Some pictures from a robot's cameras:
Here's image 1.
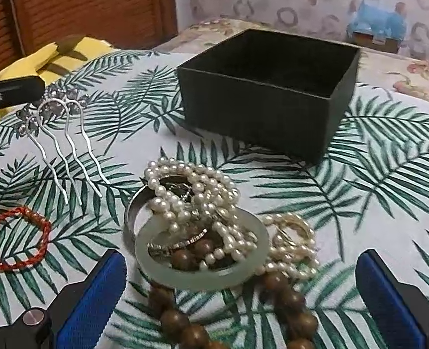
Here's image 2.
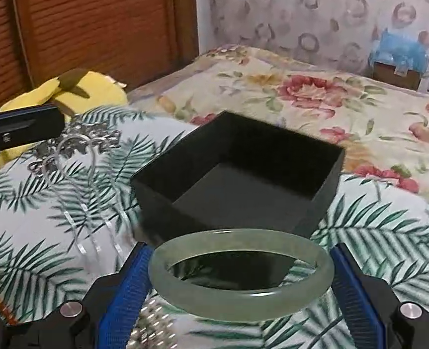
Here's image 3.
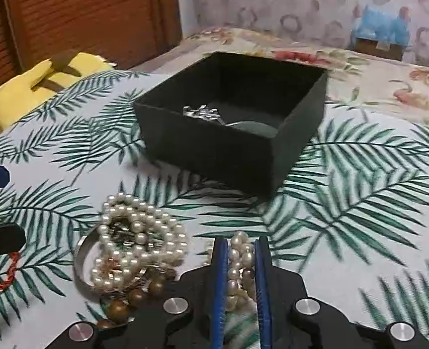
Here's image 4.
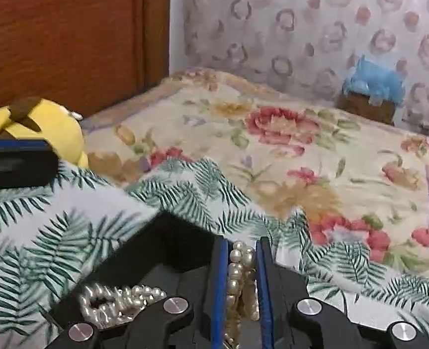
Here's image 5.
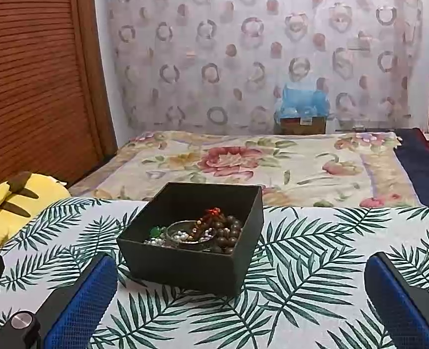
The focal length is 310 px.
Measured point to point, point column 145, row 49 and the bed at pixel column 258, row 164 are 147.0 centimeters apart.
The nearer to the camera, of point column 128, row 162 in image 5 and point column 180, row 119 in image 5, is point column 128, row 162 in image 5.
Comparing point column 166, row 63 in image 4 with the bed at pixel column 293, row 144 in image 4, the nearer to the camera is the bed at pixel column 293, row 144 in image 4.
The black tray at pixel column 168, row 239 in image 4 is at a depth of 24.9 centimeters.
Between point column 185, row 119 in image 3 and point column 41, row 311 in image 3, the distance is 17.0 centimeters.
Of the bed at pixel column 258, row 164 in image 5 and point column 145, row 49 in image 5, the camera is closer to the bed at pixel column 258, row 164 in image 5.
